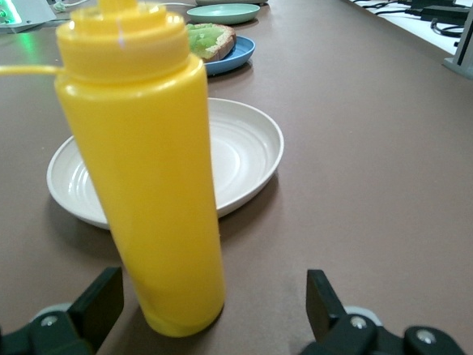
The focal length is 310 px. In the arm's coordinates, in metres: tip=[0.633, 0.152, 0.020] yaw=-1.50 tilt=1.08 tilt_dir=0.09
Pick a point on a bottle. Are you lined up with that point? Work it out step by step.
Bottle: at (147, 177)
Spot straight below the gripper: (217, 275)
Gap right in the image ≈ -0.015 m
Gap up in the image ≈ -0.018 m (measured in the arm's xy plane; from this camera angle, the point appears above the landing spot)
Image right, in the arm's axes = (cos(yaw), sin(yaw)) = (cos(-1.50), sin(-1.50)) = (0.071, -0.997)
Image up, in the arm's axes = (-sin(yaw), cos(yaw)) = (0.997, 0.071)
Move = gap right × image right + gap up × image up = -0.015 × (0.071, -0.997) + (-0.018) × (0.997, 0.071) = (-0.019, 0.014) m
New position = tip + move = (0.633, 0.152) + (-0.019, 0.014) = (0.614, 0.166) m
Distance to move = √((-0.019)² + 0.014²) = 0.024 m
Lined up (within 0.02 m)? 0.024 ≥ 0.02, so no
